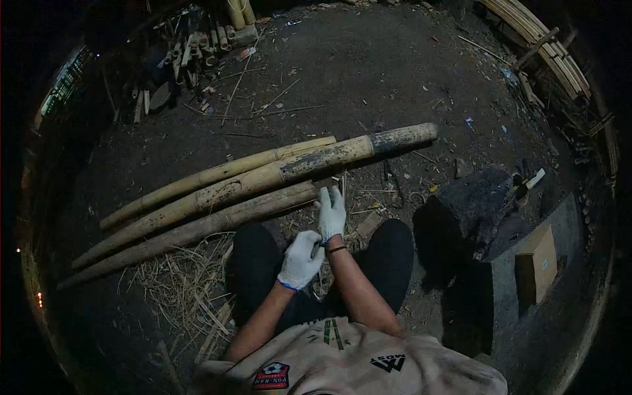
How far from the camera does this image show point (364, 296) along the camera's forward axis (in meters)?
0.394

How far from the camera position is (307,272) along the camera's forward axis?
44.7 cm

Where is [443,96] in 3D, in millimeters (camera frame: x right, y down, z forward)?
(723, -632, 910)

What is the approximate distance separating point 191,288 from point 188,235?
0.250 m

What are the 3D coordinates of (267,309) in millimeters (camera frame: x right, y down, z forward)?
(-128, 250, 419)

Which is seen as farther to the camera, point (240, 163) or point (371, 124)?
point (371, 124)

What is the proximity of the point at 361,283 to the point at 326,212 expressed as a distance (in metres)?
0.191

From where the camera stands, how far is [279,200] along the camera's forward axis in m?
0.777

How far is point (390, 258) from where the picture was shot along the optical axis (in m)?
0.958

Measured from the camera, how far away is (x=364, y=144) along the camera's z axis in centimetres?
77.9

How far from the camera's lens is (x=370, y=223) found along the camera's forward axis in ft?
2.731

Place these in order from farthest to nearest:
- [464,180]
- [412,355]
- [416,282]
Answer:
[416,282]
[464,180]
[412,355]

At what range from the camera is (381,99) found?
0.910 m

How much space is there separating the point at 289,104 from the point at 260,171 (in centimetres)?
42.0

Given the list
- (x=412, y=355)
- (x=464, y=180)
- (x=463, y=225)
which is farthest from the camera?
(x=464, y=180)

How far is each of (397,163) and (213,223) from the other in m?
0.850

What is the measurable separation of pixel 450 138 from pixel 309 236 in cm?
91.7

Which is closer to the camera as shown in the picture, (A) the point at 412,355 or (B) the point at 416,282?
(A) the point at 412,355

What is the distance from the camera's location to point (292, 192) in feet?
2.571

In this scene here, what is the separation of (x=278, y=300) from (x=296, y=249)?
5.25 inches

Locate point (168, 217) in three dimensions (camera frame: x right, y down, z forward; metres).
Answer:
(-0.692, 0.060, 0.723)

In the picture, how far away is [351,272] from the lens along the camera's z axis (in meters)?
0.428

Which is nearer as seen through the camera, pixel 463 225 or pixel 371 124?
pixel 463 225
